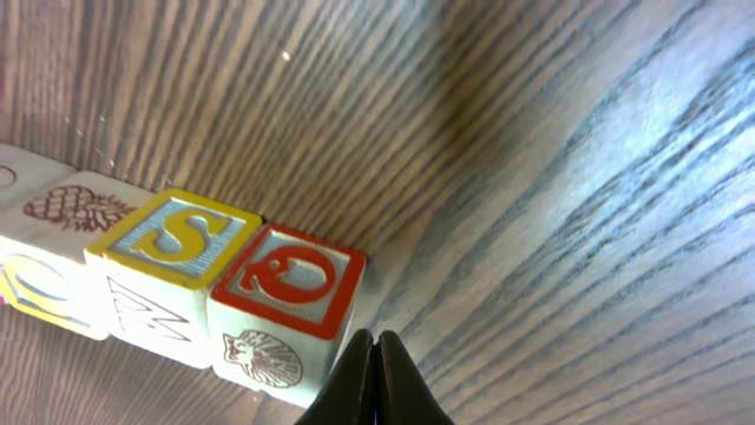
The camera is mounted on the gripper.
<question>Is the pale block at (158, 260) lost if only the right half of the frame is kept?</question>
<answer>Yes.</answer>
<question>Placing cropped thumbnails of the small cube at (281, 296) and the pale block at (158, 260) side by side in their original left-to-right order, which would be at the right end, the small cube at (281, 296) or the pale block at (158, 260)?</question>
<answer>The small cube.</answer>
